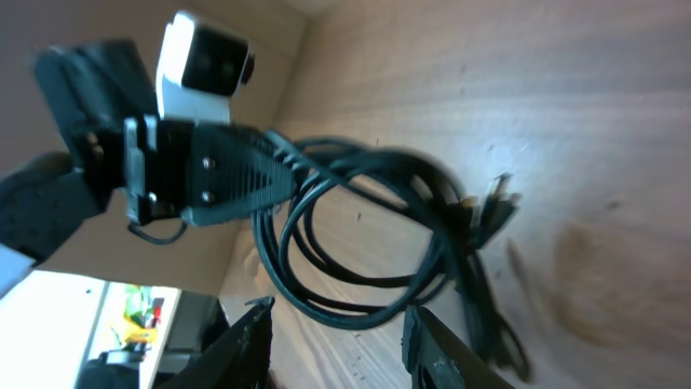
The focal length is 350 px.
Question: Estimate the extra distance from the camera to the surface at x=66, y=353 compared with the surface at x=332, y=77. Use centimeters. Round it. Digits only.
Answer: 153

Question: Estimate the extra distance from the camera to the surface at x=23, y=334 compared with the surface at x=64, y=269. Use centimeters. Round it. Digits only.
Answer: 133

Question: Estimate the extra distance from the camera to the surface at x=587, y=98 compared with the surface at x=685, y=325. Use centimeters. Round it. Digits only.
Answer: 8

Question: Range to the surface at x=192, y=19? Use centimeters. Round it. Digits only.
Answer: 21

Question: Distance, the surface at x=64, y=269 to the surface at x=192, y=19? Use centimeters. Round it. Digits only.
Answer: 83

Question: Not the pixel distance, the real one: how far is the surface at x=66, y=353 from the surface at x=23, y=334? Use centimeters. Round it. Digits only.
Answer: 27

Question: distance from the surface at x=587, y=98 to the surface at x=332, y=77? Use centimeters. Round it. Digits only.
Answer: 50

